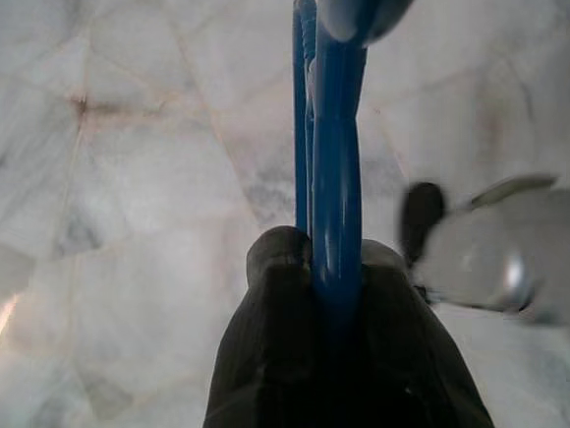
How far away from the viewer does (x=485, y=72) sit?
577 mm

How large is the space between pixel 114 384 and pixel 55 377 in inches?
5.41

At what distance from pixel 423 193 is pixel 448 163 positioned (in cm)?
13.6

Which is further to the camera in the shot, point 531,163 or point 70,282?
point 70,282

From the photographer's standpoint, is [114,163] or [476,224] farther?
[114,163]

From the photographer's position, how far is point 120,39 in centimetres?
68.5

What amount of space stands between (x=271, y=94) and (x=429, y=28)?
0.259 metres

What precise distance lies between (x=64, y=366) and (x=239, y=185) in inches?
20.42

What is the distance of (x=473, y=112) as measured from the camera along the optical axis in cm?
58.6

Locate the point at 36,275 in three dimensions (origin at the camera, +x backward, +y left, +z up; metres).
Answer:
(-0.777, 0.488, -0.120)

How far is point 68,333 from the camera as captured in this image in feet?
2.556

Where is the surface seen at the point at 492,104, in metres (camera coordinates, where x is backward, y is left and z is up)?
(-0.581, -0.307, 0.161)

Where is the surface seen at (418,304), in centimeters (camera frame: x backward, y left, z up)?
(-6.8, -2.3, -1.5)

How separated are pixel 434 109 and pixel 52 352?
84.1cm

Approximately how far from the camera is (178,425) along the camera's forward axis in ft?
2.462

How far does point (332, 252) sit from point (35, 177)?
33.22 inches

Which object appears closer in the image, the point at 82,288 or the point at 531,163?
the point at 531,163

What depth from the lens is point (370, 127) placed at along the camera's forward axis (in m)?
0.618

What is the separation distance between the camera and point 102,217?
72.9 centimetres

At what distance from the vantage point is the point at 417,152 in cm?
60.9

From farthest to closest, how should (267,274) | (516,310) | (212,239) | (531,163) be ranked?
(212,239) > (531,163) > (516,310) > (267,274)

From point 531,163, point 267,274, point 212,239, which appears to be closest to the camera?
point 267,274

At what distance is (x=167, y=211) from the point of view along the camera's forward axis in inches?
27.82
